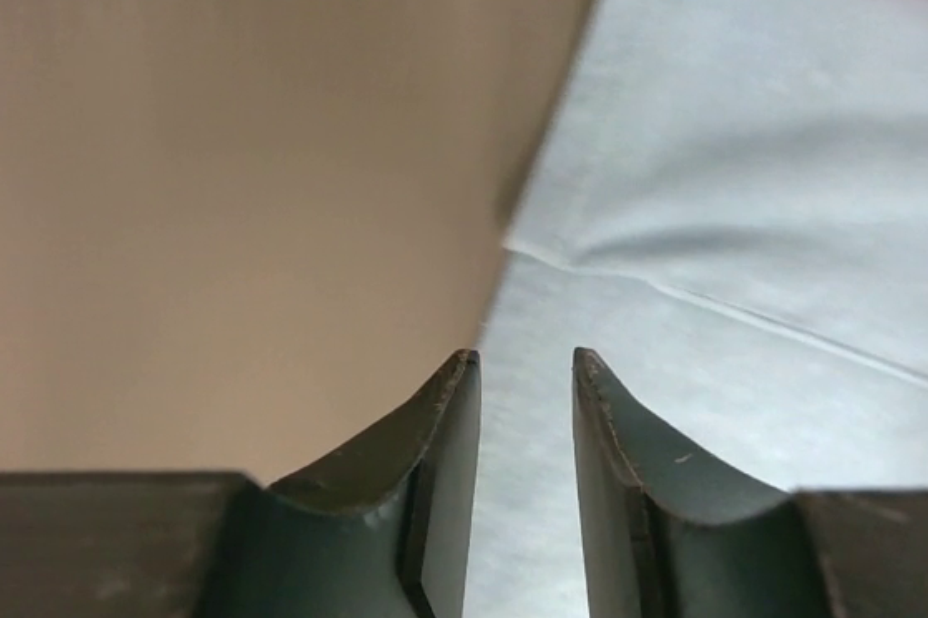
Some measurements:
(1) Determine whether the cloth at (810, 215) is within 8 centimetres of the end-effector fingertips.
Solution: No
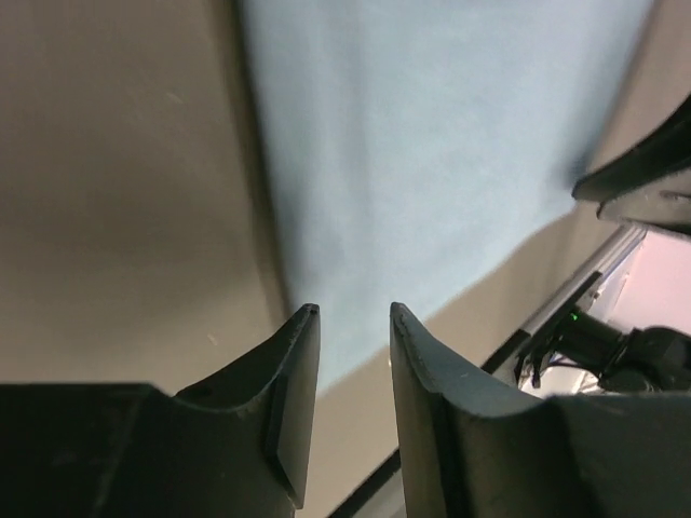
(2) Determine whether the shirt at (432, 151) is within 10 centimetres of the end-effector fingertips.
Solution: Yes
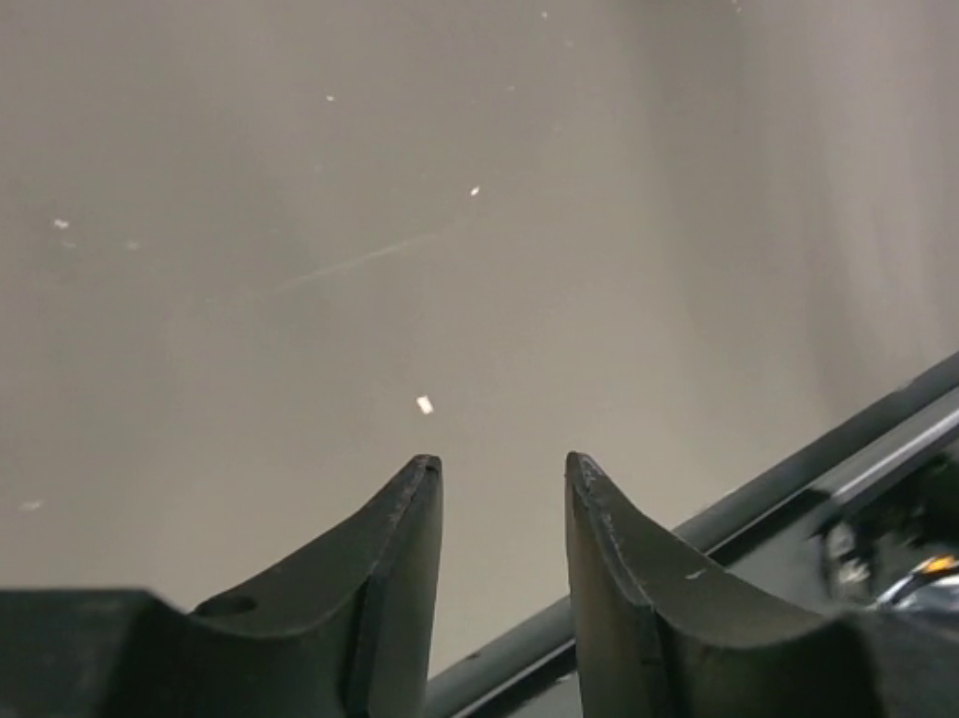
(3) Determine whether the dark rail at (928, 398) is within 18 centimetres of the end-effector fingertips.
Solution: No
